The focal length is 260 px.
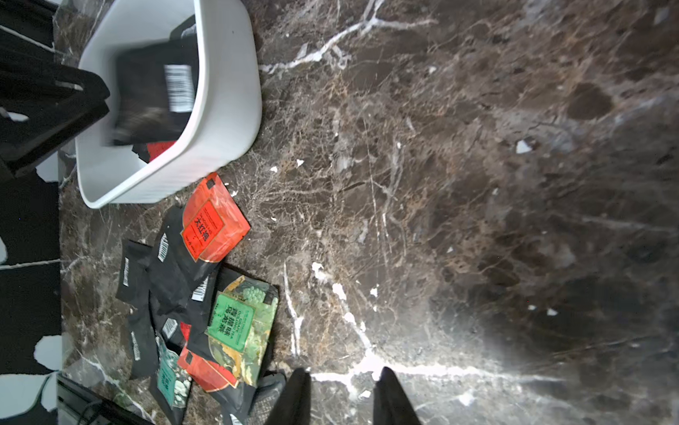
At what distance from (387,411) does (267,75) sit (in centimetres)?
24.9

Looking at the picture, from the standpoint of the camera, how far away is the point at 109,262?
0.41 m

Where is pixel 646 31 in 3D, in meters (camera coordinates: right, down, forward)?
(0.134, -0.073, 0.120)

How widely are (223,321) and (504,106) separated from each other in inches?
10.13

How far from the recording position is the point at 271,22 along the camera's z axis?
0.24 meters

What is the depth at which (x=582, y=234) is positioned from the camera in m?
0.12

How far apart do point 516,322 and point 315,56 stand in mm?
216

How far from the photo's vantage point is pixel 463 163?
0.15m

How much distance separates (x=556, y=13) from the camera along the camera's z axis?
0.447ft

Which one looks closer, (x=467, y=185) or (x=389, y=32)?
(x=467, y=185)

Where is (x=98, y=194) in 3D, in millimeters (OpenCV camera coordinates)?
(-262, -17, 284)

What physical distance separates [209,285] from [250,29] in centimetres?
21.9

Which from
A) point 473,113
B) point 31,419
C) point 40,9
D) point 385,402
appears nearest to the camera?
point 385,402

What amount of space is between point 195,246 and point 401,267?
20.4 centimetres

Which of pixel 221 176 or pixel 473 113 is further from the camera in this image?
pixel 221 176

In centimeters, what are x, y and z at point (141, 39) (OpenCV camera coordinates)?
(-20.3, -16.4, 27.6)

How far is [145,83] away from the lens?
24.3cm

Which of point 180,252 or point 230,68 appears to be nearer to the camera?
point 230,68

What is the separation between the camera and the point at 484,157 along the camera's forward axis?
148 mm

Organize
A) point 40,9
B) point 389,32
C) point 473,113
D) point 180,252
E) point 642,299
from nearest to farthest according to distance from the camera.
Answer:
point 642,299, point 473,113, point 389,32, point 180,252, point 40,9

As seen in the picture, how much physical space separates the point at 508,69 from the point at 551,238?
8.6 centimetres

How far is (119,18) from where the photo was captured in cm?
25.9

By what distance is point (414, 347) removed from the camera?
16.2 cm
